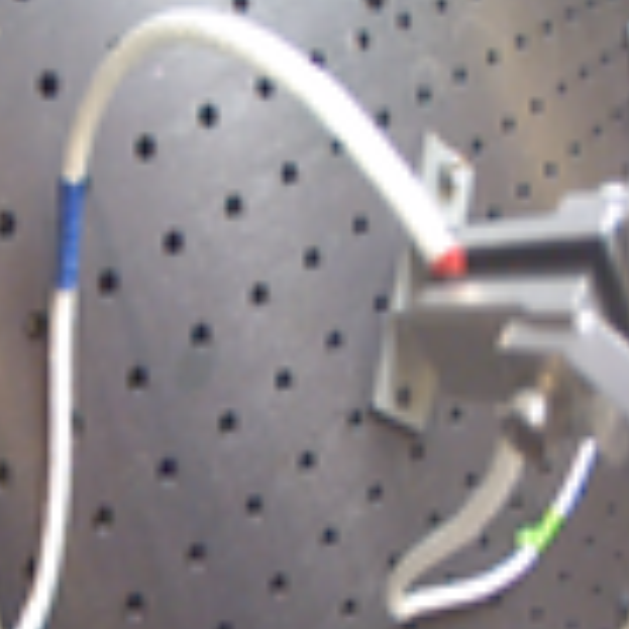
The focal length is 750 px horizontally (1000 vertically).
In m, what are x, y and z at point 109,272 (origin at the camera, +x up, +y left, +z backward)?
(0.010, 0.064, -0.227)

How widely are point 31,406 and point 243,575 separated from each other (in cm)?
8.8

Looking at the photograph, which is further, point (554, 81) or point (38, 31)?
point (554, 81)

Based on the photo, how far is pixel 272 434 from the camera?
260 millimetres

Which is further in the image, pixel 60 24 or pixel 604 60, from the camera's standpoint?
pixel 604 60

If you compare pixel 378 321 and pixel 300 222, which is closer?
pixel 300 222

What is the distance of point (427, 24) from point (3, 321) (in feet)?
0.647

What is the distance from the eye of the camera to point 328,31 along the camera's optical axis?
0.275 metres

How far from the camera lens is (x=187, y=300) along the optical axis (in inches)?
9.45

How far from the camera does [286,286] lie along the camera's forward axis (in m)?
0.263

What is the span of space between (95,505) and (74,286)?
5.3 cm

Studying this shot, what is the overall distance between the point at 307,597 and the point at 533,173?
0.188 meters

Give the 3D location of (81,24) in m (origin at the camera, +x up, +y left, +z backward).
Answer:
(0.068, 0.072, -0.217)

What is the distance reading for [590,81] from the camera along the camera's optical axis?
15.05 inches

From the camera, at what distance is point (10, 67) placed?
20.4cm

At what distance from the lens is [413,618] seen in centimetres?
30.2

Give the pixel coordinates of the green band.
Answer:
(547, 533)

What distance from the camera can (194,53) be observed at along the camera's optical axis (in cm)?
24.1
